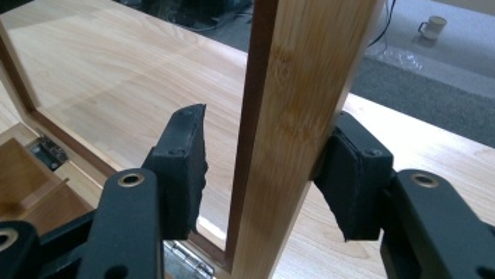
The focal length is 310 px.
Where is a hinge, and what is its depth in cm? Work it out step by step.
Position in the image: (49, 153)
Opposite edges: (40, 160), (56, 145)
Size in the image = √((56 - 40)² + (160 - 145)²) = 22 px
Actual size ≈ 1.6 cm
Distance from the camera = focal length · actual size / size in the image = 310 · 1.6 / 22 = 22.5 cm
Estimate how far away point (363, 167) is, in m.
0.071
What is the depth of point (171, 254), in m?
0.179
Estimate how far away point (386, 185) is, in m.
0.073
